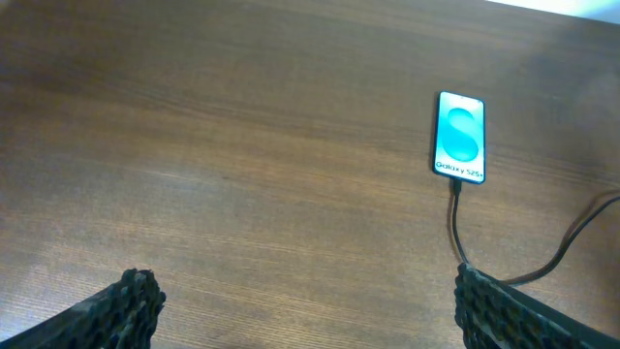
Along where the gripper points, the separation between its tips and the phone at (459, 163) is 34.8 cm.
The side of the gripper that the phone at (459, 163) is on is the right.
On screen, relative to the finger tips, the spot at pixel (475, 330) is lower.
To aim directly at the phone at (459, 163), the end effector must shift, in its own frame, down.
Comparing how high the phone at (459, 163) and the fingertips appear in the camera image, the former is higher.
